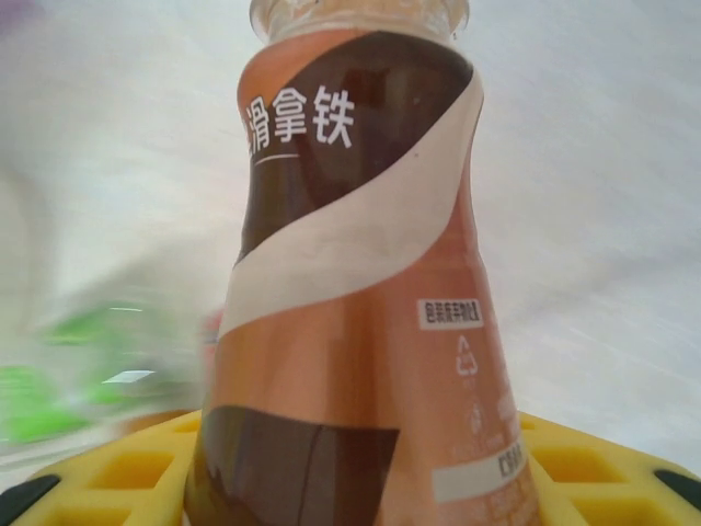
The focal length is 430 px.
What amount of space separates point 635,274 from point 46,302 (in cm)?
37.0

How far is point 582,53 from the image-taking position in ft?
0.76

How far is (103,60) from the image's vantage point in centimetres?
33.8

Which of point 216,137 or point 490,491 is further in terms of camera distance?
point 216,137

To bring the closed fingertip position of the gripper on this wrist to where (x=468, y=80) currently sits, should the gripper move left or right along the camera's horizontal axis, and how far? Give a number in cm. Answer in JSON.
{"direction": "right", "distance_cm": 1.8}

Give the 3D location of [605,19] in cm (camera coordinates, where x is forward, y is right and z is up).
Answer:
(23.1, 14.1, 13.3)

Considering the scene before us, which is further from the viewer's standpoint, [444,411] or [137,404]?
[137,404]

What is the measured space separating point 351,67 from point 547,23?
23.4cm

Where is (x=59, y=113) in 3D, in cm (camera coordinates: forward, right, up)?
(34.2, -22.9, 12.1)

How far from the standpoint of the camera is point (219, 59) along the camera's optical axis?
0.30m

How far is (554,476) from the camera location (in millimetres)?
70

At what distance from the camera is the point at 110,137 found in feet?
1.05

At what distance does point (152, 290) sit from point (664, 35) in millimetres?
327

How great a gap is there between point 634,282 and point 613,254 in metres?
0.02

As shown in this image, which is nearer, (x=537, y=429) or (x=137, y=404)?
(x=537, y=429)

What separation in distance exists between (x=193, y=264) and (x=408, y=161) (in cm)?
24.0

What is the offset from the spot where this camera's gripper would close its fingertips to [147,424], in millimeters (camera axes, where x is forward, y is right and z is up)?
(127, -104, -47)

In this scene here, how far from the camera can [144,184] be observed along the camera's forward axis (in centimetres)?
30.2

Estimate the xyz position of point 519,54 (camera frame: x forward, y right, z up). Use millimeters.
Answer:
(241, 98, 119)

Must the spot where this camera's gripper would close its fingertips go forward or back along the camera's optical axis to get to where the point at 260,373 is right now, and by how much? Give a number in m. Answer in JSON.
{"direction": "back", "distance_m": 0.039}

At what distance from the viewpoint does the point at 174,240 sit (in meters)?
0.28

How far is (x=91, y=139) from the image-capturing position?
1.069 feet

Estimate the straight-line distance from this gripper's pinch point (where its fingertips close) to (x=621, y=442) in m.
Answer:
0.16

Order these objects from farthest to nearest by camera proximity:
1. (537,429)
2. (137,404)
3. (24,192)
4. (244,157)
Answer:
(24,192), (244,157), (137,404), (537,429)

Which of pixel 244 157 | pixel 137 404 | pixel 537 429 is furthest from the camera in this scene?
pixel 244 157

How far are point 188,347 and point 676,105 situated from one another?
0.30 m

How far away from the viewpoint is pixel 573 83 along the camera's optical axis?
0.752 ft
